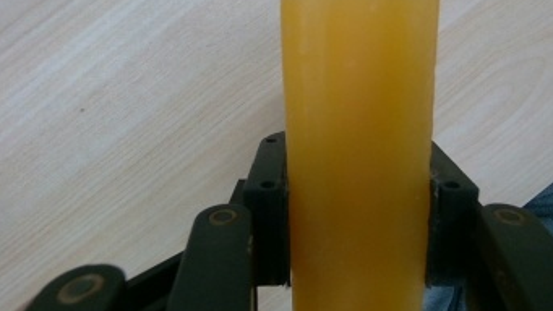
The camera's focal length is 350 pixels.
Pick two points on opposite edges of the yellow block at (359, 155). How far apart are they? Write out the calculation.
True size ~ 3.1 cm
Edge pixels: (287, 155), (428, 155)
Size in pixels = 428 - 287 = 141 px
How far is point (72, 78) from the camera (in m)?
0.16
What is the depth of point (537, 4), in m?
0.19
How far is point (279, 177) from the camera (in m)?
0.08
